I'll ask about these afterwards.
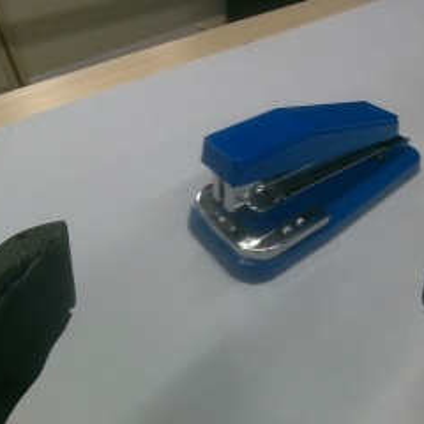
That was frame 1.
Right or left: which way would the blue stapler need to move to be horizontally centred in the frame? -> left
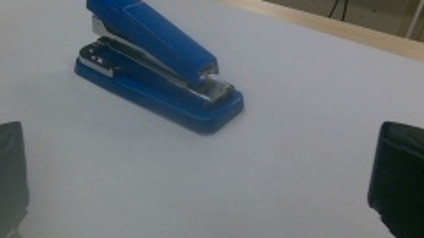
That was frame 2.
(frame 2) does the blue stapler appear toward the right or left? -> left
